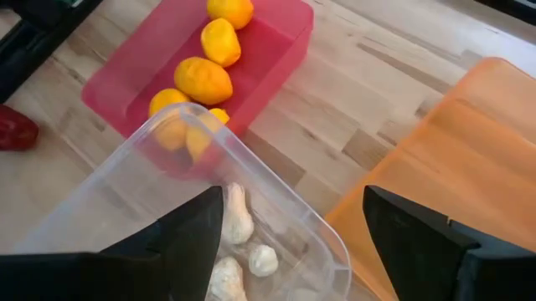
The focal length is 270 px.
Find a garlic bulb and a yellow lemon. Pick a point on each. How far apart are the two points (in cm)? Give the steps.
Garlic bulb: pixel (263, 262), depth ≈ 29.3 cm
Yellow lemon: pixel (220, 43), depth ≈ 34.6 cm
Offset in the image plane ≈ 26.4 cm
Depth offset = 34.6 − 29.3 = 5.3 cm
Straight-line distance = √(offset in the image plane² + depth offset²) = √(26.4² + 5.3²) = 26.9 cm
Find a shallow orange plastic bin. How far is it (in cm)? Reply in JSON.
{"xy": [461, 166], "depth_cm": 31.1}
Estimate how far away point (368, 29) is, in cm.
37.1
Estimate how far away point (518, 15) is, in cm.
34.2
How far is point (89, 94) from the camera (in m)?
0.335
